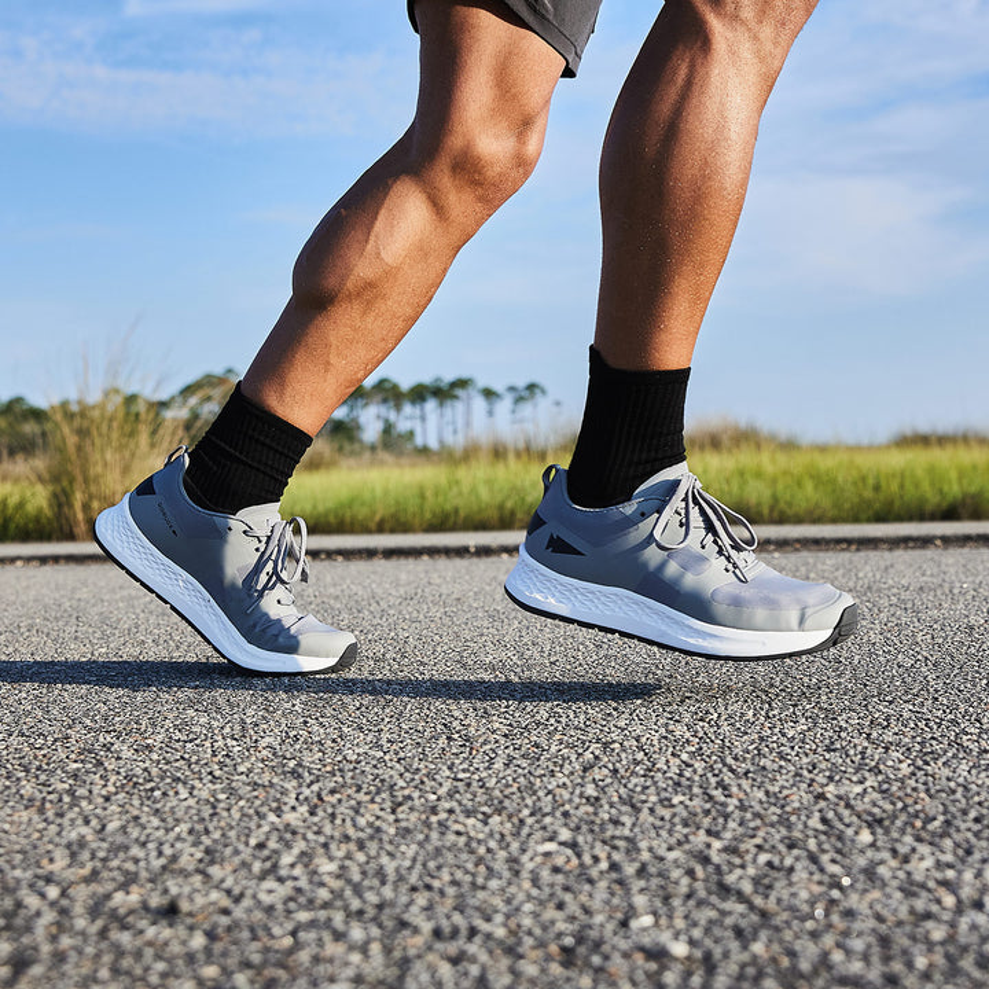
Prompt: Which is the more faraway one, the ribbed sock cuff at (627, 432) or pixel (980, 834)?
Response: ribbed sock cuff at (627, 432)

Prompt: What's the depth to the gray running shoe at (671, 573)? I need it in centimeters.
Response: 142.3

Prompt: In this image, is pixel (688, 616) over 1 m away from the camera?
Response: Yes

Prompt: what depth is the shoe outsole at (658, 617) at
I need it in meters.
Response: 1.416

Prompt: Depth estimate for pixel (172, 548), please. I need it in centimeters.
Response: 151.3

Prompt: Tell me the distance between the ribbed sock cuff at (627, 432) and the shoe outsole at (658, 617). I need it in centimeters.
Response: 15.9

